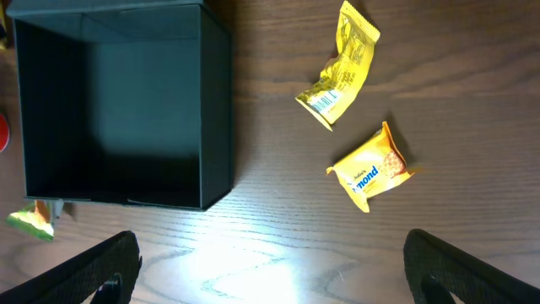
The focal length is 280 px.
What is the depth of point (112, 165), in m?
0.35
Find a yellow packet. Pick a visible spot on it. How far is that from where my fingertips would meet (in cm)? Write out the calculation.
Where the fingertips would meet: pixel (266, 251), depth ≈ 9.5 cm
Yellow packet: pixel (326, 100), depth ≈ 25.8 cm
Forward = object depth - fingertip depth = 25.8 - 9.5 = 16.3 cm
Right of the fingertips ≈ 5.6 cm
Down from the fingertips ≈ -8.2 cm
Distance = √(forward² + right² + down²) = √(16.3² + 5.6² + (-8.2)²) = 19.1 cm
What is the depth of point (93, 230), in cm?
36.3
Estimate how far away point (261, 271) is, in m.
0.33
